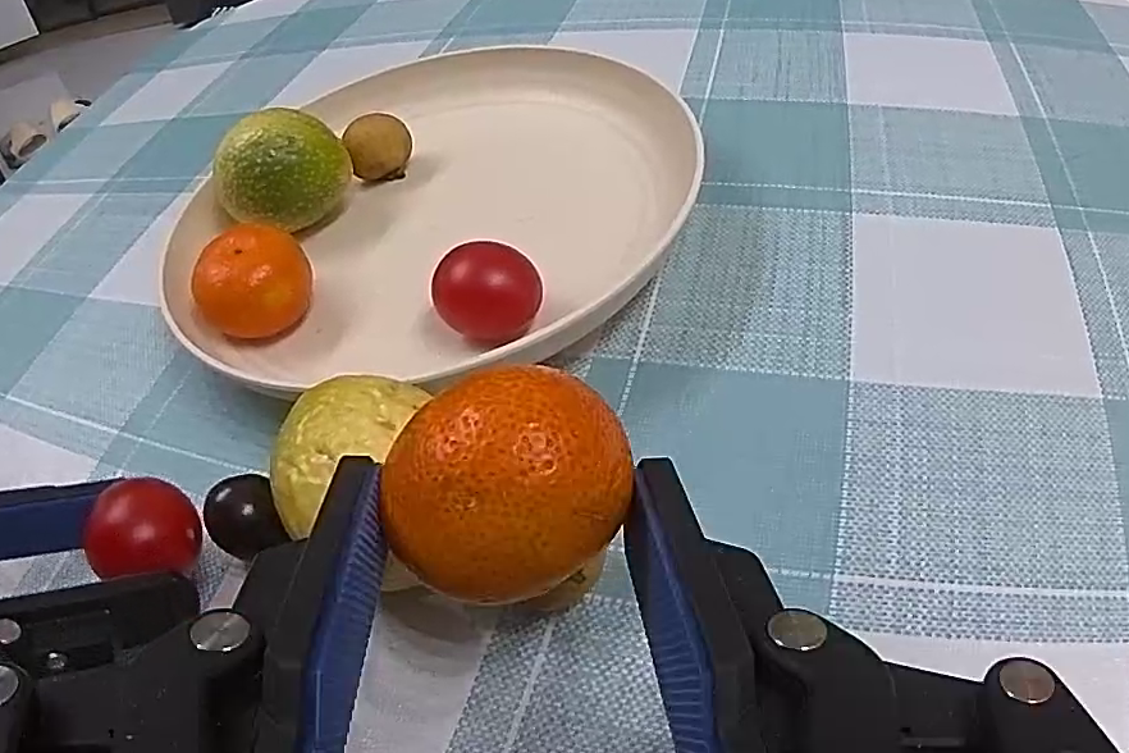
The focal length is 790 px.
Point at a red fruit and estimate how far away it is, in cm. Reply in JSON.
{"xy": [144, 524], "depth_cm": 16.6}
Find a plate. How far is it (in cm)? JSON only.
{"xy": [563, 154], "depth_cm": 30.8}
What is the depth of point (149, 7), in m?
2.546
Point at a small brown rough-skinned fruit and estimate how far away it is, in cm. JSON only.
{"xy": [378, 142], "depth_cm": 31.3}
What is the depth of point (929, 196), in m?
0.254
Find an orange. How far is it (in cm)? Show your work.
Pixel: (506, 483)
Edge pixels: (397, 556), (614, 412)
Size in pixels = √((614 − 397)² + (556 − 412)²) = 260 px
True size ≈ 3.9 cm
Distance from the camera = focal length × true size / size in pixels = 790 × 3.9 / 260 = 11.8 cm
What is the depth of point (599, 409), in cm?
11.9
